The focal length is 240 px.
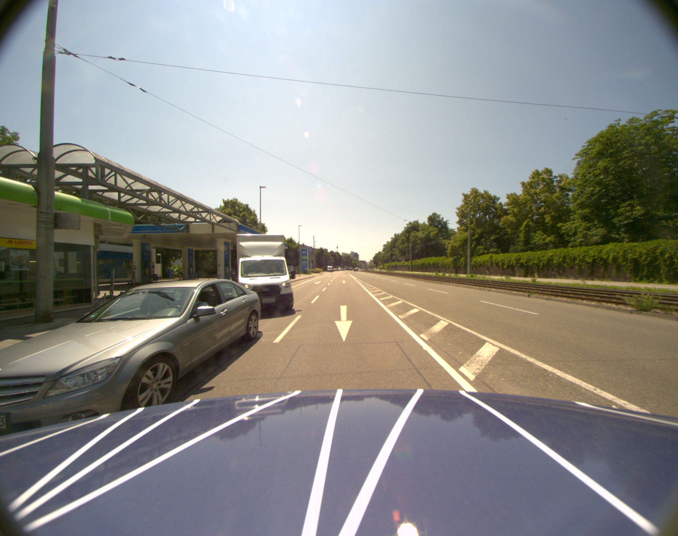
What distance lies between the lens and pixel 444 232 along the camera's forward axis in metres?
73.6

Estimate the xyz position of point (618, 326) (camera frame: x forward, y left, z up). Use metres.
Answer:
(6.45, -7.53, -1.52)

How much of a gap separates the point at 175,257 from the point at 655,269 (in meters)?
61.4

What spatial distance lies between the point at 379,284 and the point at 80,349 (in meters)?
20.7

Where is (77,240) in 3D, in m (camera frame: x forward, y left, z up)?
(8.74, 9.66, 1.11)

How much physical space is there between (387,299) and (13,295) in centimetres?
1737

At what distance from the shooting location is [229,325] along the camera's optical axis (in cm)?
430

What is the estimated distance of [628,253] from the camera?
17513mm

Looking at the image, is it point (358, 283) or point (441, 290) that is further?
point (358, 283)

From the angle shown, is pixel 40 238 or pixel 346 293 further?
pixel 346 293

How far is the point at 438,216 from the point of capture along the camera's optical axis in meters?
73.0

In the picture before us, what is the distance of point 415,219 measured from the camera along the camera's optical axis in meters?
79.6

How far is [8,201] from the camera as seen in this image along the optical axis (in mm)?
6173

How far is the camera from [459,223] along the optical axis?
4450cm

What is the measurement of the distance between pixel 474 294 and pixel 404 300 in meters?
5.15

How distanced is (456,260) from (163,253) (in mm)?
52045

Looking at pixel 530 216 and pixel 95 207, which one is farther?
pixel 530 216

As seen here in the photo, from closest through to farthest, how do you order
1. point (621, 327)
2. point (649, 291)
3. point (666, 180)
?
1. point (621, 327)
2. point (649, 291)
3. point (666, 180)

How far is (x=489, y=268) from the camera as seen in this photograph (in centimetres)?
3436

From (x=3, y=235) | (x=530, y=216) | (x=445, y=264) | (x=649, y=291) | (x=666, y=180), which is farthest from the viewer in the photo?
(x=445, y=264)

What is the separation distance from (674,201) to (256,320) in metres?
30.2

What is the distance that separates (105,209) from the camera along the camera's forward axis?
350 inches

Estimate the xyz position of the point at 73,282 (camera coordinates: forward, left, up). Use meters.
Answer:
(12.57, 14.07, -0.63)
